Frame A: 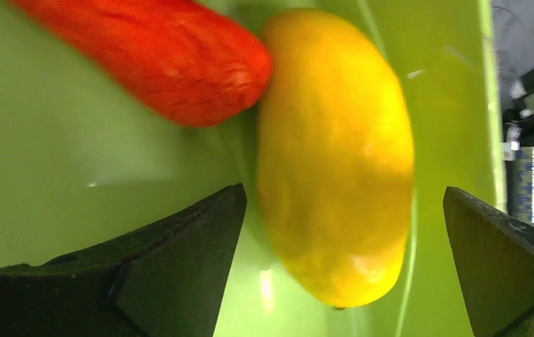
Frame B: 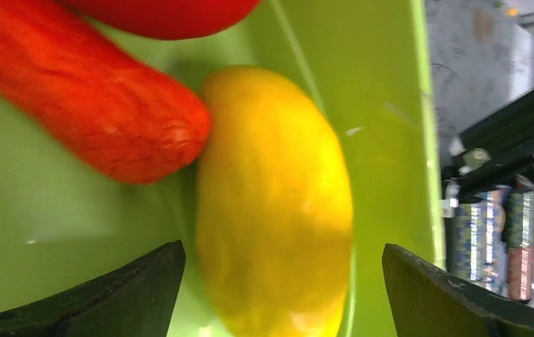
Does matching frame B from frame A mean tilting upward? Yes.
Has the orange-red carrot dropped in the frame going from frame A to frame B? Yes.
